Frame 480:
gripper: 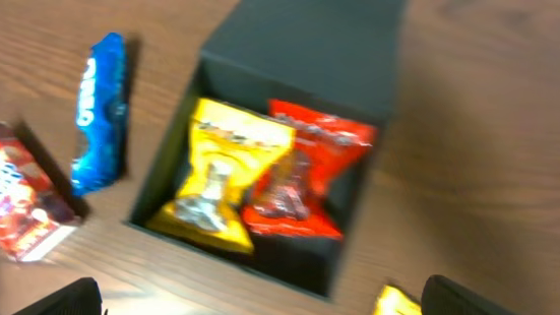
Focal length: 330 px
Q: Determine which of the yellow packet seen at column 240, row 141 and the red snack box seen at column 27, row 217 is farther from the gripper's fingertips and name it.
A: the red snack box
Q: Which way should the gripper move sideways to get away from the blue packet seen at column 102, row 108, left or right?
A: right
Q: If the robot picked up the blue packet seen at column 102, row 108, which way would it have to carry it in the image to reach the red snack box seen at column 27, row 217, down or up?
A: down
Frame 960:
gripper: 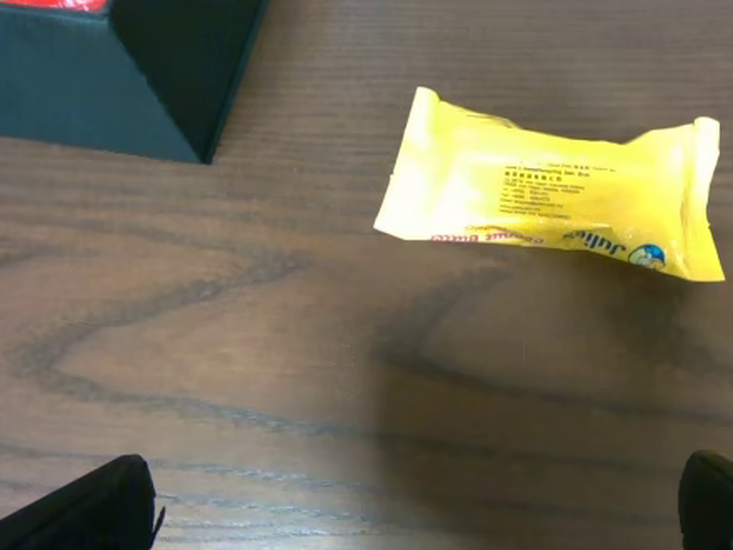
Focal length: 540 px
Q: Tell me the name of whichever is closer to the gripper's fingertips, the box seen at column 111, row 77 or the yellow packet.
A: the yellow packet
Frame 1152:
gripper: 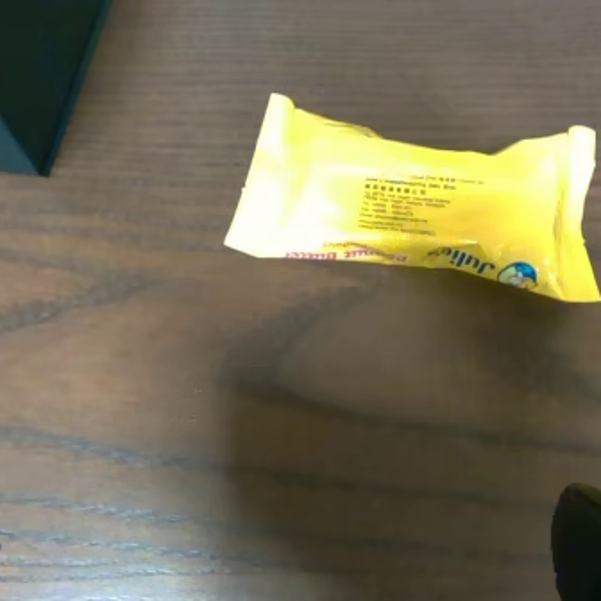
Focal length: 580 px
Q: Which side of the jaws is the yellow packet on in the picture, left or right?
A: right
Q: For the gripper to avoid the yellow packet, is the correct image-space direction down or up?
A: down
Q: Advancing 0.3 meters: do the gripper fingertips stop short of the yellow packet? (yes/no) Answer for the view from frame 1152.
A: no
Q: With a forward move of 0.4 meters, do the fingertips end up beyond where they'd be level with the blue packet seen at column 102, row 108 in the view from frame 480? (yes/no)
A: yes
